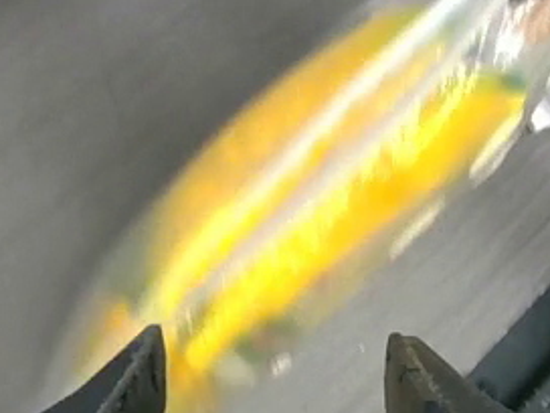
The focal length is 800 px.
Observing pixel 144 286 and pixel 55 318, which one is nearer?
pixel 144 286

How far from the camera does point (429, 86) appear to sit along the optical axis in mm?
239

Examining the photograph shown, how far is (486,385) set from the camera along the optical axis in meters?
0.502

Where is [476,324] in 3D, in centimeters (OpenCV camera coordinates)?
(12.7, 7.5, 49.3)

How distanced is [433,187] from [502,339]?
0.256m

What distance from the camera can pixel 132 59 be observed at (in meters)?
0.460

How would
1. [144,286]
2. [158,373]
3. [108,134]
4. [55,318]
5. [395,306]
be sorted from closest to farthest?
1. [158,373]
2. [144,286]
3. [55,318]
4. [108,134]
5. [395,306]

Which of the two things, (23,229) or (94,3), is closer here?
(23,229)

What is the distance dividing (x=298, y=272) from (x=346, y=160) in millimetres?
48

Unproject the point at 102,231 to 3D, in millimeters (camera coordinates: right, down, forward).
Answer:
(-94, 14, 435)

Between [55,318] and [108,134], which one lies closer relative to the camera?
[55,318]

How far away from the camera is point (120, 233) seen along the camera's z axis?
1.436ft

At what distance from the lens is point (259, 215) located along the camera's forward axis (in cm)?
25.7

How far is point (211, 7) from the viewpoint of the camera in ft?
1.580

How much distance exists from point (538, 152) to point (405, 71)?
1.091 feet

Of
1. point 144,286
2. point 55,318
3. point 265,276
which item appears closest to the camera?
point 265,276

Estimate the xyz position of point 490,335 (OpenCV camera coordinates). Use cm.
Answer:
(13.6, 8.1, 49.5)

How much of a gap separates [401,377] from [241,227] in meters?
0.147

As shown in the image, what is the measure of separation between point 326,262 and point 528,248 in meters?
0.282

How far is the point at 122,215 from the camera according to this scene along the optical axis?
44.0cm

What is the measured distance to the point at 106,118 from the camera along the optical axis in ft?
1.472

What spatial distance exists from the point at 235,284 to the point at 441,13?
0.365 feet

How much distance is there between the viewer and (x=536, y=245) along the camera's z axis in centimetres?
51.8
